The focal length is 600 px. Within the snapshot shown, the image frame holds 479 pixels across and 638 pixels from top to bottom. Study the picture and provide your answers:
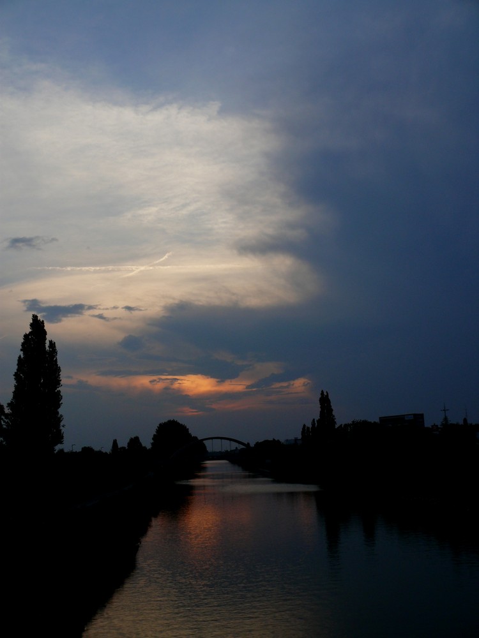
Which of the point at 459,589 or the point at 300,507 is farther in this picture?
the point at 300,507

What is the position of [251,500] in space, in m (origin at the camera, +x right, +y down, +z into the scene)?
(1.16, 17.78, 58.62)

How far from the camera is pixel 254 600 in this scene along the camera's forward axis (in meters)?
21.2

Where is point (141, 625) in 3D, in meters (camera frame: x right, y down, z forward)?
(-3.06, 9.59, 18.72)

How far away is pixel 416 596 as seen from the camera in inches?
822

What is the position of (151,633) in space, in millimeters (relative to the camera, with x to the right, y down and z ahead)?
(-2638, 9448, 18000)

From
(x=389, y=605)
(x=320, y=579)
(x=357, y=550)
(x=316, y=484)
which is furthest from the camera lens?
(x=316, y=484)

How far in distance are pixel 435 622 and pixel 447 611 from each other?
119 cm

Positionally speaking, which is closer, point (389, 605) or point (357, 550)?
point (389, 605)

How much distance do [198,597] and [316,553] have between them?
8.94 metres

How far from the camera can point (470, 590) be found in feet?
69.4

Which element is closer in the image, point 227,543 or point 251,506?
point 227,543

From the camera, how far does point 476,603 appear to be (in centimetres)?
1969

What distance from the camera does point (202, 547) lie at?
108 ft

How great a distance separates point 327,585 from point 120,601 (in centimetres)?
771

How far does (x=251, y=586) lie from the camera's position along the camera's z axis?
911 inches

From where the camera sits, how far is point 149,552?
3158 cm

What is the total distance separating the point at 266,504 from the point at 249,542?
2075 centimetres

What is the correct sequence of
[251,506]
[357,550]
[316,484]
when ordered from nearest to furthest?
[357,550] → [251,506] → [316,484]

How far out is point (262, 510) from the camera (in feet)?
161

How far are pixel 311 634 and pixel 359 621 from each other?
76.1 inches

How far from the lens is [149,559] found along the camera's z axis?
1169 inches

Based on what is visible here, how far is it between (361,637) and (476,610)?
4568 mm
